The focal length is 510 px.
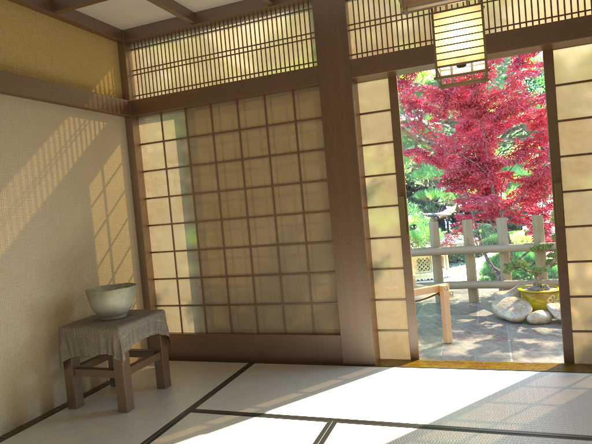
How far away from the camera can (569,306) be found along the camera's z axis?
3658 mm

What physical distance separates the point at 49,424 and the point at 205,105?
2.71 m

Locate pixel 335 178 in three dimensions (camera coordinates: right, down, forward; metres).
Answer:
(0.31, -0.34, 4.00)

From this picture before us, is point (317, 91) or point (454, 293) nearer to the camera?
point (317, 91)

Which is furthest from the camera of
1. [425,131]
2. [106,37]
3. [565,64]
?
[425,131]

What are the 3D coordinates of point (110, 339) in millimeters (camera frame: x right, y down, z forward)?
(-1245, 787, 3444)

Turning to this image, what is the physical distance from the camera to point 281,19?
13.6 feet

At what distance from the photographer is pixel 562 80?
11.8 ft

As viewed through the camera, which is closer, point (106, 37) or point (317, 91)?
point (317, 91)

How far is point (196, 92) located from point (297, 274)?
177 centimetres

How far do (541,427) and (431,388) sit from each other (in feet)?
2.60

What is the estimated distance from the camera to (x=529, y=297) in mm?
5460

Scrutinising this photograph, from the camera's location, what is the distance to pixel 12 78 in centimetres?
348

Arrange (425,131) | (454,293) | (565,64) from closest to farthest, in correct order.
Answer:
(565,64) < (454,293) < (425,131)

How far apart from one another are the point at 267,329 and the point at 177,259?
1049 mm

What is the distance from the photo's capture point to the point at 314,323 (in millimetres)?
4235

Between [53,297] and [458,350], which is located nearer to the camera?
[53,297]

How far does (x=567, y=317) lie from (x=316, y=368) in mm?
1878

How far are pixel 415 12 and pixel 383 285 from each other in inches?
82.5

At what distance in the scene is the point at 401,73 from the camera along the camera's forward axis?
3.91 m

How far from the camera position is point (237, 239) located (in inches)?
175

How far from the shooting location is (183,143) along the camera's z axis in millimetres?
4559

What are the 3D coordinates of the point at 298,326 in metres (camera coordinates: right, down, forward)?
(0.02, 0.87, 4.29)
